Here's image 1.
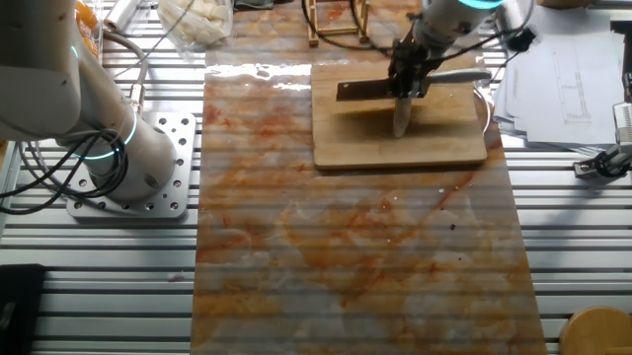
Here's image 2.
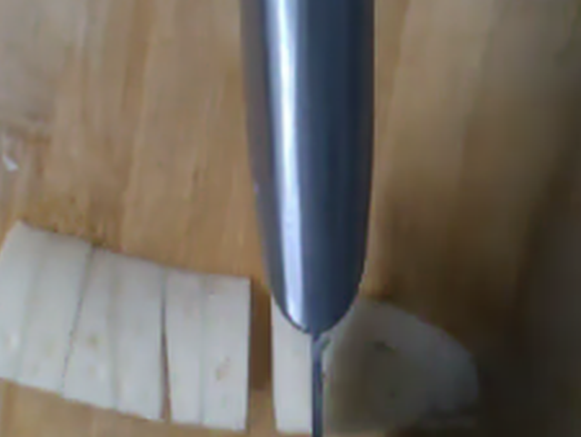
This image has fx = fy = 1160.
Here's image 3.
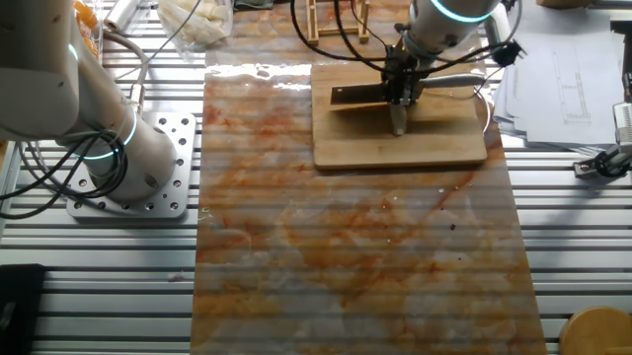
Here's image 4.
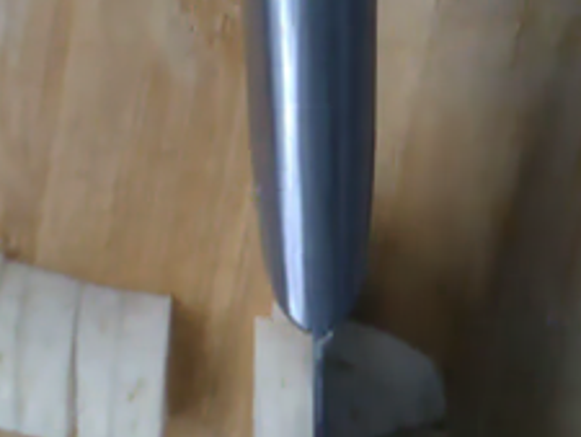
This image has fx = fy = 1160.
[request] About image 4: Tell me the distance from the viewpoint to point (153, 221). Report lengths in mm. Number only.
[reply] 272
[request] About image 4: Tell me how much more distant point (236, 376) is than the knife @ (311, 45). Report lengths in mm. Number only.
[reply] 134
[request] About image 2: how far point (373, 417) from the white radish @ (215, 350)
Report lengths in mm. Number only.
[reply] 40
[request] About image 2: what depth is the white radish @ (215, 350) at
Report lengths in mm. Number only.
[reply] 278
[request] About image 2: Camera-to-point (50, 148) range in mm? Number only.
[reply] 286
